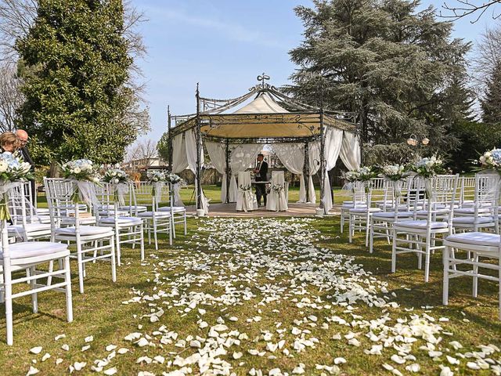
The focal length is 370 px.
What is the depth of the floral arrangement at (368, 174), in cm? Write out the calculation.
Edges: (359, 173), (377, 173)
Real size ≈ 28.8 cm
Apparent size = 377 - 359 = 18 px
Depth = focal length × real size / apparent size = 370 × 28.8 / 18 = 592.0 cm
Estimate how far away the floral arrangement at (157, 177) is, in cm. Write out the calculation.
Edges: (147, 175), (166, 175)
Real size ≈ 32.5 cm
Apparent size = 166 - 147 = 19 px
Depth = focal length × real size / apparent size = 370 × 32.5 / 19 = 632.9 cm
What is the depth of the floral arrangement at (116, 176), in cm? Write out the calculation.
Edges: (103, 176), (128, 176)
Real size ≈ 37.8 cm
Apparent size = 128 - 103 = 25 px
Depth = focal length × real size / apparent size = 370 × 37.8 / 25 = 559.4 cm
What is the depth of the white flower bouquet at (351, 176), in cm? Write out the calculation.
Edges: (341, 176), (359, 176)
Real size ≈ 32.4 cm
Apparent size = 359 - 341 = 18 px
Depth = focal length × real size / apparent size = 370 × 32.4 / 18 = 666.0 cm
